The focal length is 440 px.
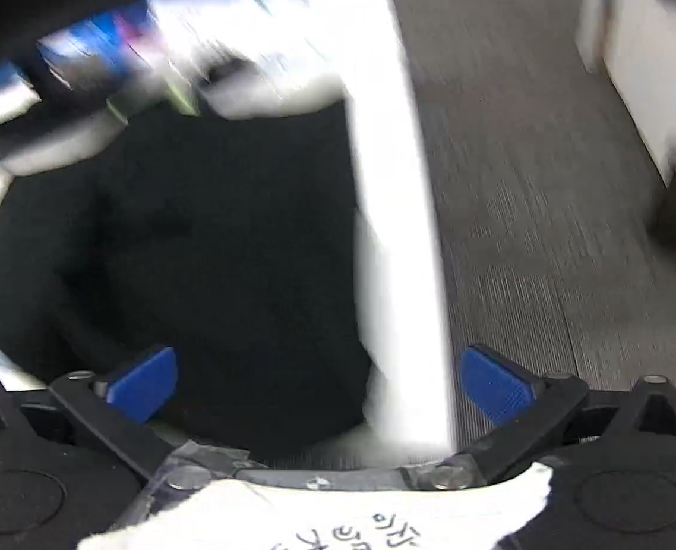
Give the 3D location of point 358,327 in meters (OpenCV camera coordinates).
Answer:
(0.014, 0.037, 0.308)

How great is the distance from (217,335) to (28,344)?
0.650 feet

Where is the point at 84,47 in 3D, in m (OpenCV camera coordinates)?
(-0.433, -0.384, 0.586)

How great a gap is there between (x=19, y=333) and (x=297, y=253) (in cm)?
27.8

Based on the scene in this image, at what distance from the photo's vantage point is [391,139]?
41.0 cm

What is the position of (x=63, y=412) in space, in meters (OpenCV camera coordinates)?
(-0.058, 0.030, 0.077)

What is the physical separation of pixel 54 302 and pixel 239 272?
7.24 inches

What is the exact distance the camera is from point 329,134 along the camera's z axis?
410 mm

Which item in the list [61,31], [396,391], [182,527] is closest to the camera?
[182,527]

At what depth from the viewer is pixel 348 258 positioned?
1.088ft

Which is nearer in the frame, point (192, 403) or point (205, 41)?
point (192, 403)

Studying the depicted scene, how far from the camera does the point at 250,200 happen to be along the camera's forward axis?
0.369 m

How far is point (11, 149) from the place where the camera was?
54.6 centimetres

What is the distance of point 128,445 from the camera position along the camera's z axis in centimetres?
6.7

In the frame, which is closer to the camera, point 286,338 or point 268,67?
point 286,338

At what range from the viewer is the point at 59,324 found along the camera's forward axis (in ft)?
1.077

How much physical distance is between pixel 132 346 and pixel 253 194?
6.46 inches

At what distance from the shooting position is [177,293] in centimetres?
32.4

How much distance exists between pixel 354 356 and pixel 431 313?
2.53 inches

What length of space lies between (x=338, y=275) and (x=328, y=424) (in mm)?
108

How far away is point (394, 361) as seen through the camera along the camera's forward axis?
0.292 metres

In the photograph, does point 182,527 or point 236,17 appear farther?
point 236,17

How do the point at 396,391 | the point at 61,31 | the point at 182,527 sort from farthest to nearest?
the point at 61,31
the point at 396,391
the point at 182,527
